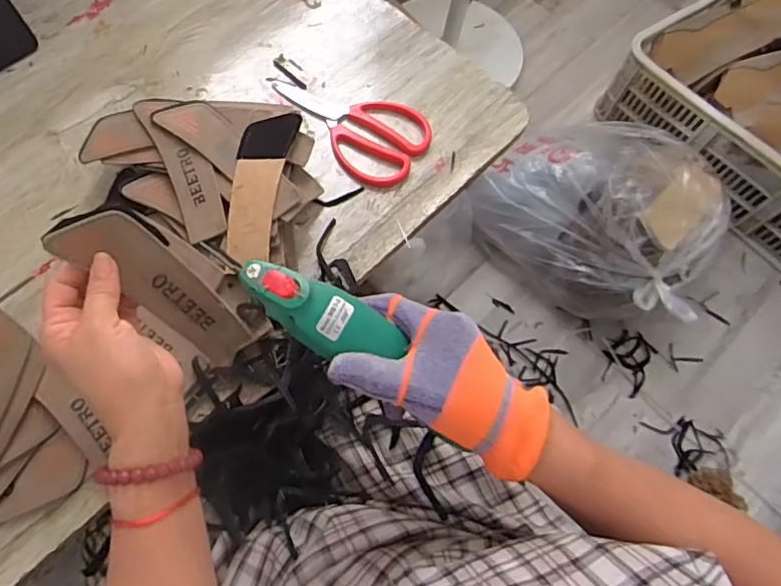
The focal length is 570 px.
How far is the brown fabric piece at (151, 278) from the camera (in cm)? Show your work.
Edges: (64, 218), (252, 343)
Physical span ≈ 16.2 cm
Span in pixels = √((252 - 64)² + (343 - 218)²) = 226 px
Distance from the camera = focal length · physical span / span in pixels = 570 · 16.2 / 226 = 40.9 cm
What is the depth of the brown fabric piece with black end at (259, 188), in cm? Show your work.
Edges: (276, 116), (240, 265)
Physical span ≈ 14.1 cm
Span in pixels = √((276 - 240)² + (265 - 116)²) = 153 px
Distance from the camera = focal length · physical span / span in pixels = 570 · 14.1 / 153 = 52.5 cm
